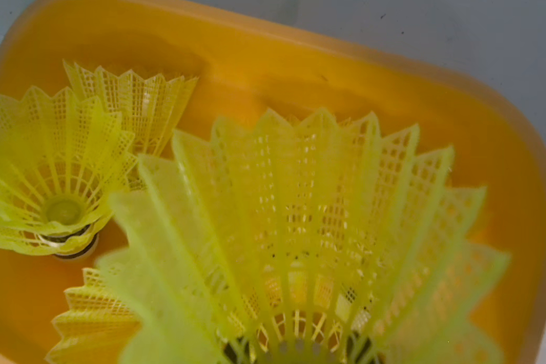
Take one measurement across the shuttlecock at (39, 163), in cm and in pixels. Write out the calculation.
True span ~ 7.2 cm
Edges: (38, 254), (41, 90)
Span in the image = sqrt((41 - 38)**2 + (254 - 90)**2) = 164 px
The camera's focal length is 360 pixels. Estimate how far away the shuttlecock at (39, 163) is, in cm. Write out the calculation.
Depth = focal length * true span / span in the image = 360 * 7.2 / 164 = 15.8 cm
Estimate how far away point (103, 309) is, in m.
0.158
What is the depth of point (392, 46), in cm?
19.9
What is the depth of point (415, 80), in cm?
13.1
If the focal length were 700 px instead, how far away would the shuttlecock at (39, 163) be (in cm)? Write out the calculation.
Depth = focal length * true span / span in the image = 700 * 7.2 / 164 = 30.7 cm
